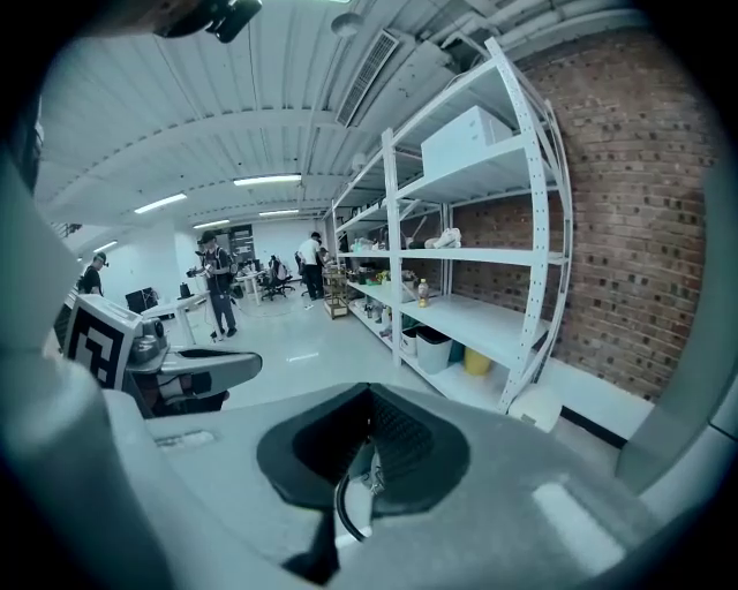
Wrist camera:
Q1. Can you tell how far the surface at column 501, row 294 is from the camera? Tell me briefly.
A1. Along the camera's viewing axis, the surface at column 501, row 294 is 1181 mm out.

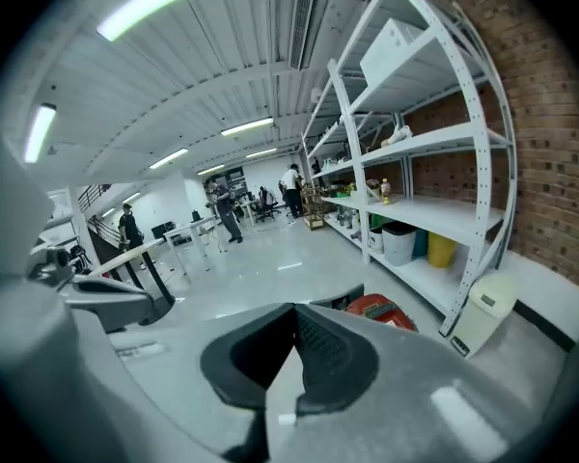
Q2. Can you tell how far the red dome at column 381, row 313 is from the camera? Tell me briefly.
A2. Along the camera's viewing axis, the red dome at column 381, row 313 is 383 mm out.

